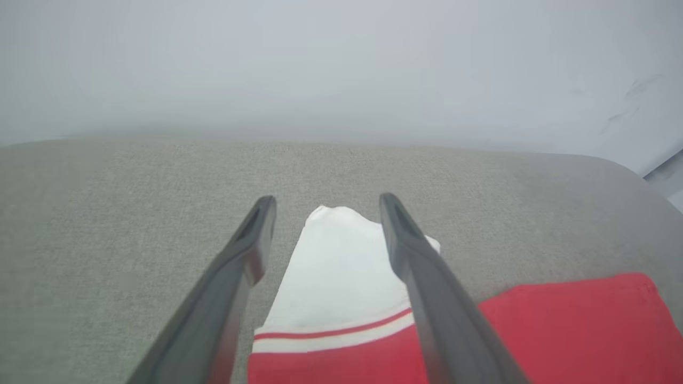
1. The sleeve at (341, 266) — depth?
242mm
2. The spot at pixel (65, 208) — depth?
242mm
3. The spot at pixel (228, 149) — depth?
350mm
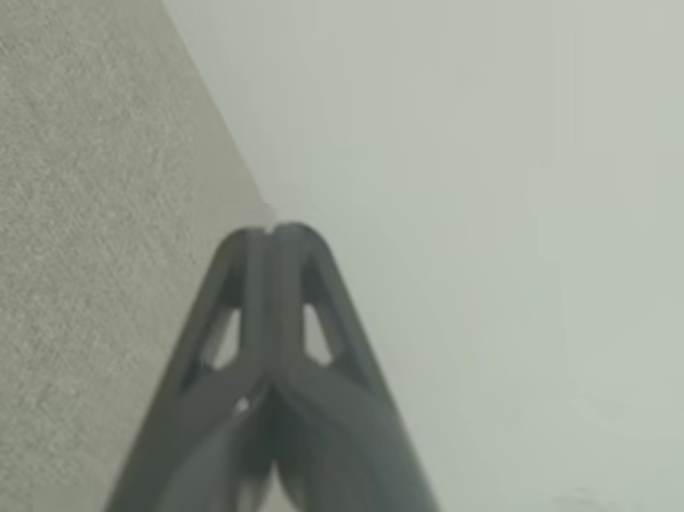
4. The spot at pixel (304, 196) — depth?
727mm
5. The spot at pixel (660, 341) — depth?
822mm
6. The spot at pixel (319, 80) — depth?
656mm
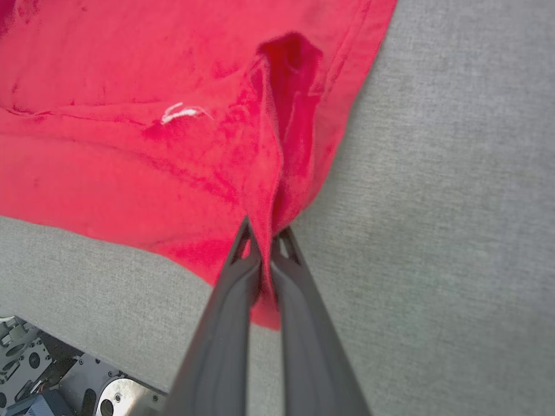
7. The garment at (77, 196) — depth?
173mm
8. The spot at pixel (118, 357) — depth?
174mm
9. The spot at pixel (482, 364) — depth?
133mm
